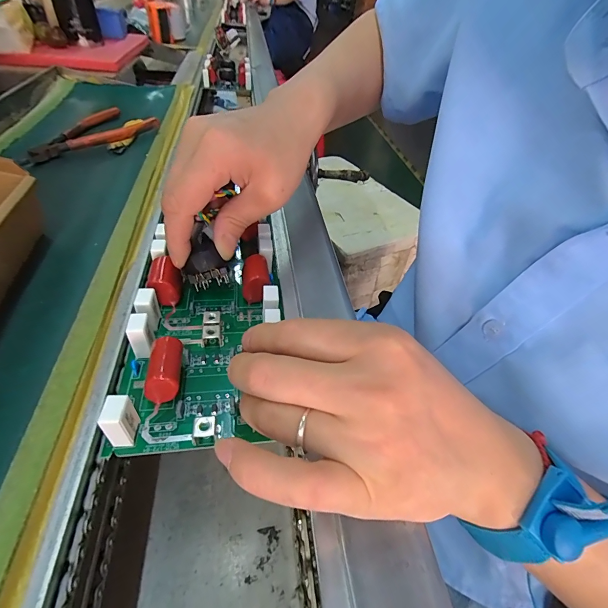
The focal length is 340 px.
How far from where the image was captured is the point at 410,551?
134 millimetres

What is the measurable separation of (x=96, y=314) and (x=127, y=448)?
8.3cm

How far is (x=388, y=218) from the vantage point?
0.833 meters

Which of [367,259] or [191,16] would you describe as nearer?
[367,259]

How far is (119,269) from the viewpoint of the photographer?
0.765ft

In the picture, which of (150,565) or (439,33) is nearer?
(150,565)

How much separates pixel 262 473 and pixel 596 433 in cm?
16.0

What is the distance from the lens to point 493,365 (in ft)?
0.664

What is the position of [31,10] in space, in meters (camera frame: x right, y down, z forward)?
(-0.500, -0.537, 0.629)

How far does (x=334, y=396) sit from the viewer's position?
0.410 ft

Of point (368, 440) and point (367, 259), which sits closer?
point (368, 440)

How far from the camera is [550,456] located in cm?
15.5

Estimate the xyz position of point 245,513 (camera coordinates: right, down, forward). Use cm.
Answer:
(-4.1, 14.5, 23.8)

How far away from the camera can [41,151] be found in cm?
35.0

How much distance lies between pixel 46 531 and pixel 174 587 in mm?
113

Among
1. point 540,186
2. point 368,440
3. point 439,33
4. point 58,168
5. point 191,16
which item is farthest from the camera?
point 191,16

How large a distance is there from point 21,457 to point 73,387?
3.3cm

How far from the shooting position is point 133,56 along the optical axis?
0.681m

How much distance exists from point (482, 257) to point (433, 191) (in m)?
0.054

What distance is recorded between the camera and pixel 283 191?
0.215 meters

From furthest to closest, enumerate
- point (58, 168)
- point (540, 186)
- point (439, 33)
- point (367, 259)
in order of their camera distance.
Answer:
point (367, 259)
point (58, 168)
point (439, 33)
point (540, 186)

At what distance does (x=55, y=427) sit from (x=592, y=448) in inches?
9.76

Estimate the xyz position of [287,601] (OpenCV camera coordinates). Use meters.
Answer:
(-0.010, 0.180, 0.208)
